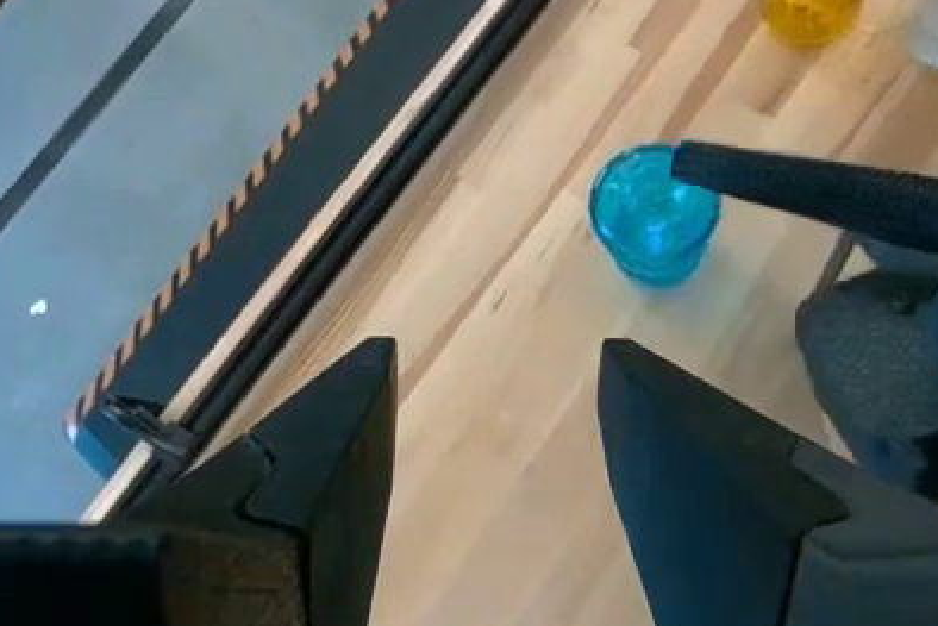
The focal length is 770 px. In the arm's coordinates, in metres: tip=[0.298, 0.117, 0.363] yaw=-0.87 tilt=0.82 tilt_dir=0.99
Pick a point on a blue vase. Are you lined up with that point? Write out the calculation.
Blue vase: at (653, 213)
Where the gripper would land, going straight down: (649, 536)
Gap right in the picture ≈ 0.023 m
Gap up in the picture ≈ 0.155 m
Picture right, in the arm's axes = (cos(yaw), sin(yaw)) = (cos(-0.87), sin(-0.87)) = (0.645, -0.764)
Picture up, in the arm's axes = (-sin(yaw), cos(yaw)) = (0.764, 0.645)
Move = gap right × picture right + gap up × picture up = 0.023 × (0.645, -0.764) + 0.155 × (0.764, 0.645) = (0.133, 0.082) m
Goal = tip + move = (0.298, 0.117) + (0.133, 0.082) = (0.431, 0.199) m
Distance to move = √(0.133² + 0.082²) = 0.156 m
Lined up (within 0.02 m)? 0.156 ≥ 0.02, so no
